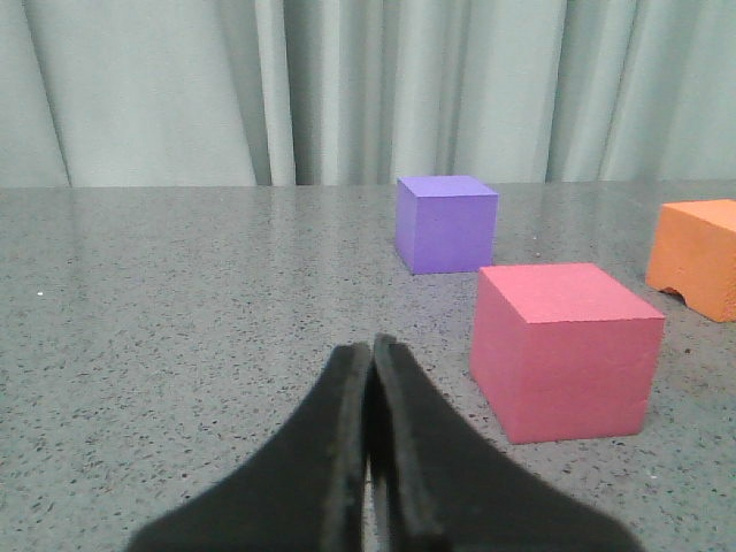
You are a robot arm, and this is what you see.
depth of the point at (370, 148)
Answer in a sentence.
Along the camera's viewing axis, the point at (370, 148) is 0.686 m out.
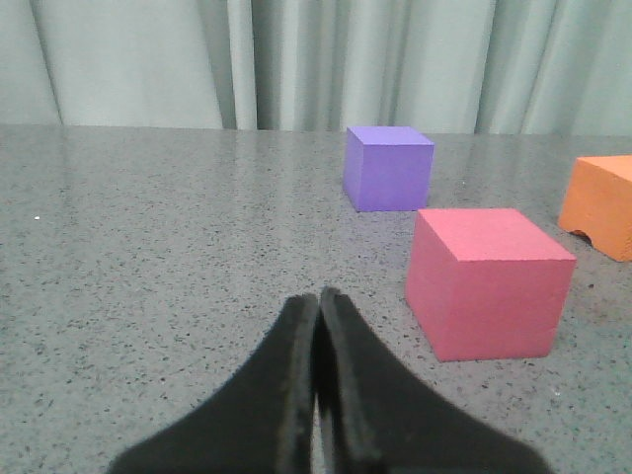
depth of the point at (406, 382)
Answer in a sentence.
Along the camera's viewing axis, the point at (406, 382) is 0.078 m out.
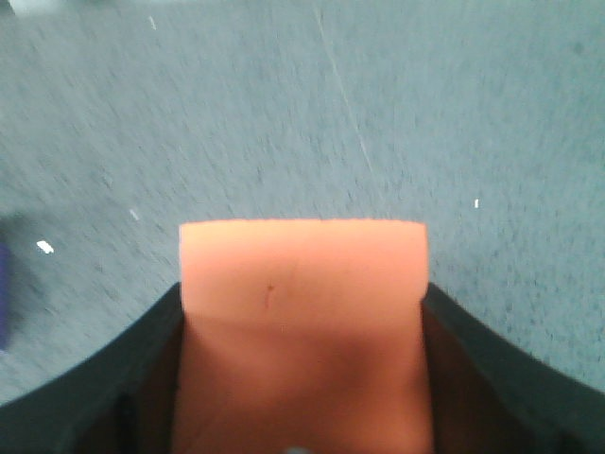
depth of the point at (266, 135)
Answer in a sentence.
Along the camera's viewing axis, the point at (266, 135) is 0.326 m out.
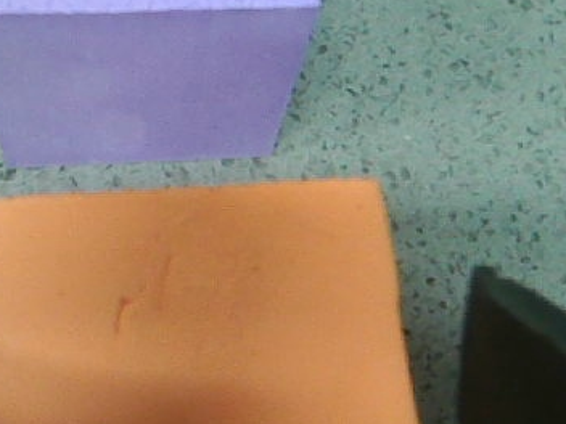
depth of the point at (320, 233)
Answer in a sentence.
Along the camera's viewing axis, the point at (320, 233) is 0.114 m out.
